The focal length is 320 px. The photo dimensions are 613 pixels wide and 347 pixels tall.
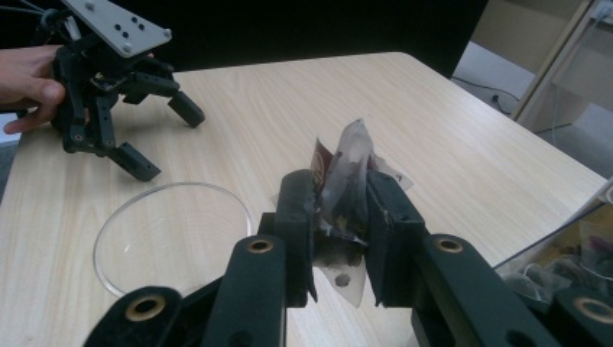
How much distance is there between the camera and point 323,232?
84 millimetres

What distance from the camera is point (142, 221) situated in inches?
10.41

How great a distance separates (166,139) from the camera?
0.35m

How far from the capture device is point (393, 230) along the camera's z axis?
0.237 ft

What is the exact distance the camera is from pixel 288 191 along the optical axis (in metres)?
0.09

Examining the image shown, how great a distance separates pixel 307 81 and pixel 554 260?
36.5 centimetres

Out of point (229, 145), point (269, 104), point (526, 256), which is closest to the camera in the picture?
point (526, 256)

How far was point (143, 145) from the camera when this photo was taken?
0.34m

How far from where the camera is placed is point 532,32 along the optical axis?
129.8 cm

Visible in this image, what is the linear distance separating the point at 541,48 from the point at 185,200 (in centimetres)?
158.2

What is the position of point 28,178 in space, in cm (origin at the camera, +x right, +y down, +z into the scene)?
(-25.6, 0.5, 28.8)

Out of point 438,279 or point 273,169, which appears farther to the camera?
point 273,169

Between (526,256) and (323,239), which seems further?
(526,256)

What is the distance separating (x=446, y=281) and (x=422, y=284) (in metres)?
0.01

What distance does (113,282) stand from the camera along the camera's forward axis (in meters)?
0.22

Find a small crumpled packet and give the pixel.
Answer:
(346,177)

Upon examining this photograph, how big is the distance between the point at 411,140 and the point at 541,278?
0.22 metres

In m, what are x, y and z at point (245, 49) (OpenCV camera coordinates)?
(-0.162, -0.327, 0.832)
